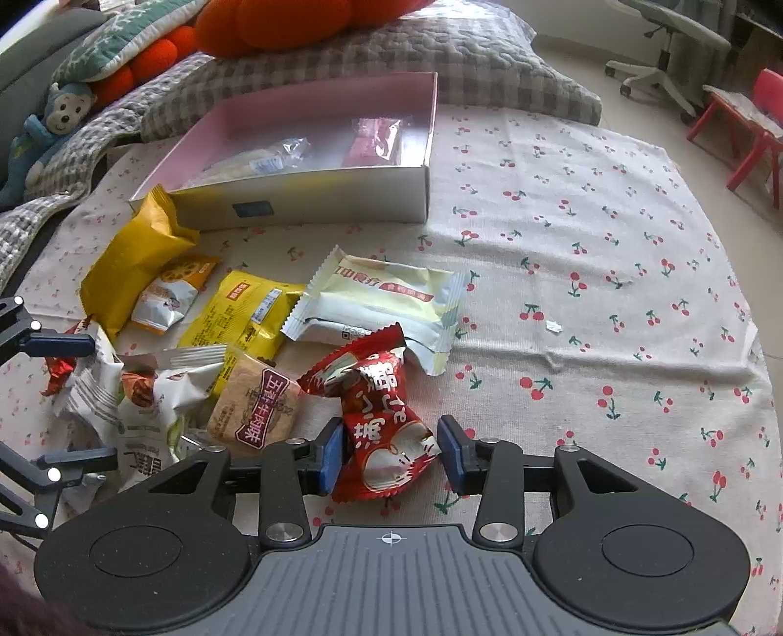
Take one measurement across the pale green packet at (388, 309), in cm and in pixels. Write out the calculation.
Real size ≈ 8.6 cm
Opposite edges: (305, 288), (456, 327)
Size in the image = √((456 − 305)² + (327 − 288)²) = 156 px
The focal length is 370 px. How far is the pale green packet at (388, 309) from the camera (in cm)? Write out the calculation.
Depth = focal length × real size ÷ size in the image = 370 × 8.6 ÷ 156 = 20.4 cm
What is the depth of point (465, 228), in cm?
23.7
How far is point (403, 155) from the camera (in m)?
0.291
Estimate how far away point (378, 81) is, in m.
0.314
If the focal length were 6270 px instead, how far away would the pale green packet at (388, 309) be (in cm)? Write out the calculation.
Depth = focal length × real size ÷ size in the image = 6270 × 8.6 ÷ 156 = 345.7 cm
